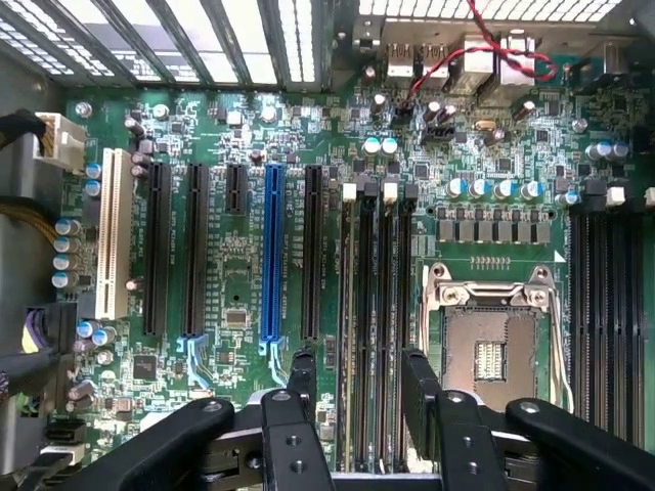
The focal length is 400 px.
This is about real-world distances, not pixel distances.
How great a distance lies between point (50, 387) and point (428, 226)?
20.5 centimetres

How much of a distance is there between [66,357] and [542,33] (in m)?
0.28

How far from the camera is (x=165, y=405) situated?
0.692ft

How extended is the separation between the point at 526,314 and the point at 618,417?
72 millimetres

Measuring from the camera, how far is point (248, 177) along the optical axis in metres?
0.22

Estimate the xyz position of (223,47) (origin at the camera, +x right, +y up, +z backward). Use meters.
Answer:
(-0.045, 0.089, -0.176)

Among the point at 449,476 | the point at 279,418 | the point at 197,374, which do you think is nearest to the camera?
the point at 449,476

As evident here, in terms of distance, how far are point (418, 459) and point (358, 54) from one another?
21.3 centimetres

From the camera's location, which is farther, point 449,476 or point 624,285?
point 624,285

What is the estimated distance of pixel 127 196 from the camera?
207 mm

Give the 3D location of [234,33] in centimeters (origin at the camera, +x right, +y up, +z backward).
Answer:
(-3.8, 9.1, -16.7)

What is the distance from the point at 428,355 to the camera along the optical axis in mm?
212

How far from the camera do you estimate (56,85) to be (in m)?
0.21

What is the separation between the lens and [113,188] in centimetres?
20.1

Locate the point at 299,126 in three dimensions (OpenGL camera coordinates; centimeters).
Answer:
(-1.5, 6.7, -21.8)

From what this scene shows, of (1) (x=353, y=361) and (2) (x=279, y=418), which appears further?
(1) (x=353, y=361)

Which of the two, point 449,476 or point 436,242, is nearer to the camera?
point 449,476

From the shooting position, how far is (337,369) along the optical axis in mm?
212

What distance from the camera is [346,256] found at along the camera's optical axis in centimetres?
21.3

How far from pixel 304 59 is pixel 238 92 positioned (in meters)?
0.05

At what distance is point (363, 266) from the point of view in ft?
0.70

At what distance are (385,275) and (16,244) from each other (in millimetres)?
183

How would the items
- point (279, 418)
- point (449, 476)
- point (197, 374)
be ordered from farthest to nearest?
1. point (197, 374)
2. point (279, 418)
3. point (449, 476)
